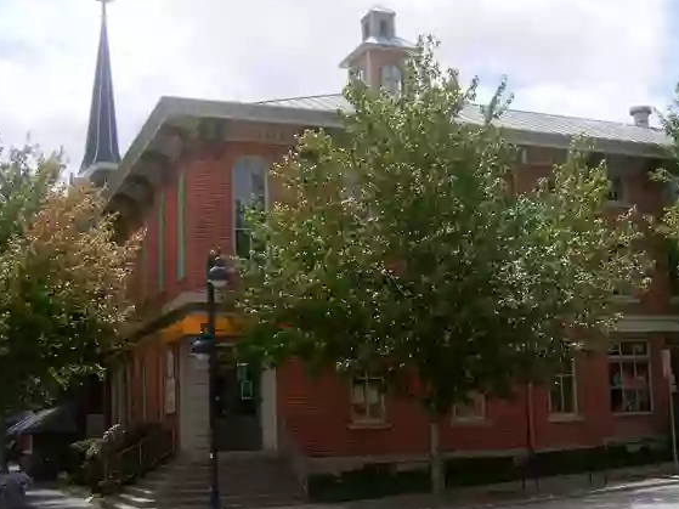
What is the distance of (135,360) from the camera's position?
102 feet

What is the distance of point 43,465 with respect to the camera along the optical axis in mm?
36669

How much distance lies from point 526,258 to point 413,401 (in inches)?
188

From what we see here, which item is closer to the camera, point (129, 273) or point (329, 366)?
point (329, 366)

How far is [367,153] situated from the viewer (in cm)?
2062

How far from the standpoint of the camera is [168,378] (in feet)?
85.1

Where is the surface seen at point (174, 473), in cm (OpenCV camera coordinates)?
(-371, 491, 2300)

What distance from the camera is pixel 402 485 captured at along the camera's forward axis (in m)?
22.9

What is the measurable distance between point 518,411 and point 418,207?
903cm

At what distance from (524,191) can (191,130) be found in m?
9.31

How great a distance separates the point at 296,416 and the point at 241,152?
6.50m

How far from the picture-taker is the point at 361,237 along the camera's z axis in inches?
803

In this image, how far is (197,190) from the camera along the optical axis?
2453 cm

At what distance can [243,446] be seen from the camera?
959 inches

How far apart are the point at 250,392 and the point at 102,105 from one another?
31.4 m

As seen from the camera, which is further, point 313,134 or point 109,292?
point 109,292

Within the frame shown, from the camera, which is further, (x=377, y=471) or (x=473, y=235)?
(x=377, y=471)

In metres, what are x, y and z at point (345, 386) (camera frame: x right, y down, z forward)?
(0.15, 3.20, 24.79)

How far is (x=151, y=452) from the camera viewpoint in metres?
25.1

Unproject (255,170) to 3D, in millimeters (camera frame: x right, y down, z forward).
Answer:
(-2059, -2058, 25275)

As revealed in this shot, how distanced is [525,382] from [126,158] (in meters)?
13.7
